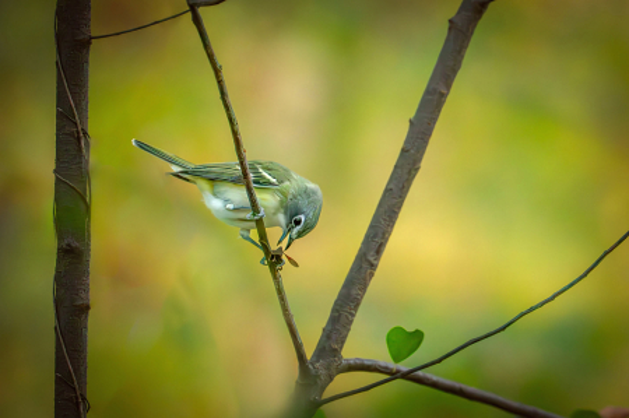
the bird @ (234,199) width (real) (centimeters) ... 4.6
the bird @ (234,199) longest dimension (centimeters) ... 11.8
